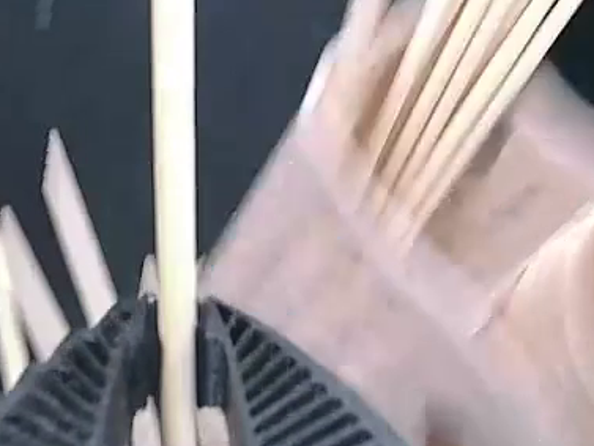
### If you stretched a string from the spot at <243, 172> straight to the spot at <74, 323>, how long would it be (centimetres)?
10.8 cm.

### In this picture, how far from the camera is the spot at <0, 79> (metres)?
0.311 m.

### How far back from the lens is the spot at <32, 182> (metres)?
0.299 m.

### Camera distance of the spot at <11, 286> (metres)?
0.280 m.

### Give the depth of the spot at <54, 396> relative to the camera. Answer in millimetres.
98 mm.

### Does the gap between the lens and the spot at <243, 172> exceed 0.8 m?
No.

